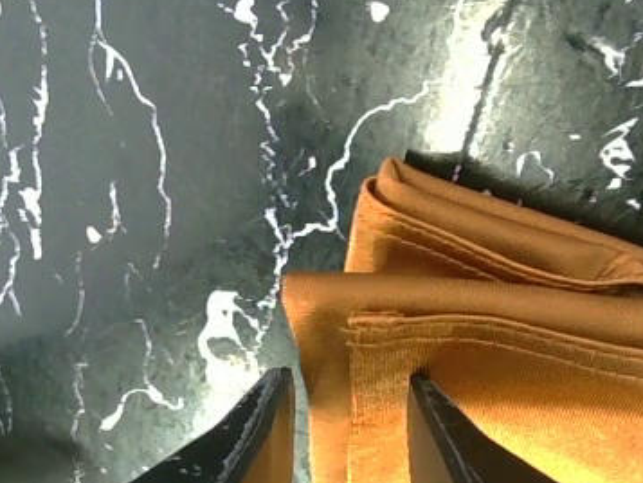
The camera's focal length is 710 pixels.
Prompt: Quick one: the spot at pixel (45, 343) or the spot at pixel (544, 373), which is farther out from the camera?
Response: the spot at pixel (45, 343)

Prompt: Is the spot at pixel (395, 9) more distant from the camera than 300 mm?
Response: no

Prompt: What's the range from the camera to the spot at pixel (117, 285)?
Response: 236 mm

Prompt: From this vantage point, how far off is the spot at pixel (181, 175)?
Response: 206 mm

